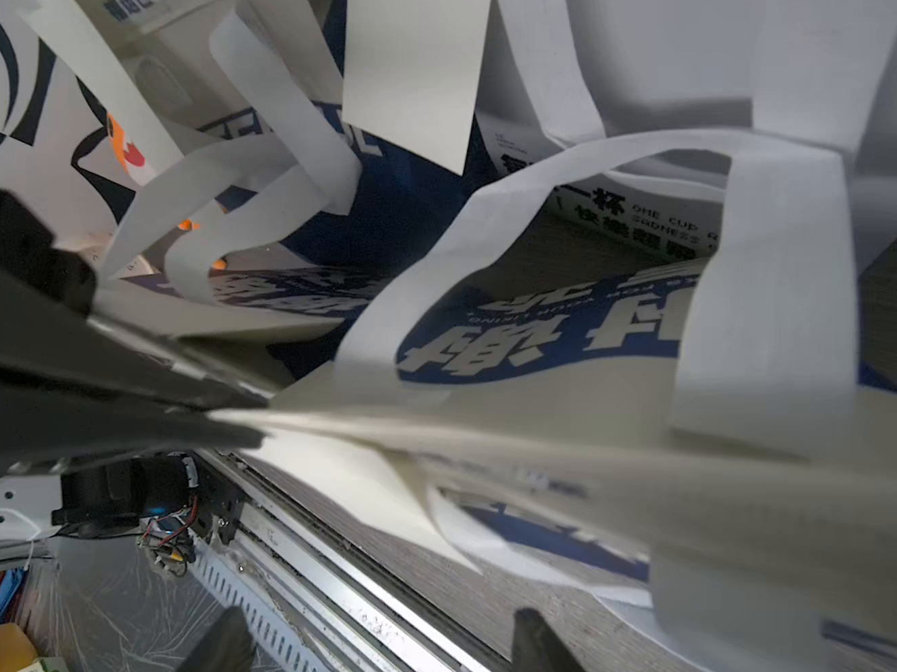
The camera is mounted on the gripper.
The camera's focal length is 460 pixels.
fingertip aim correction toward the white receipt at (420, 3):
right 0.8 centimetres / up 12.6 centimetres
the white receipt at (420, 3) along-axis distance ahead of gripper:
14.7 centimetres
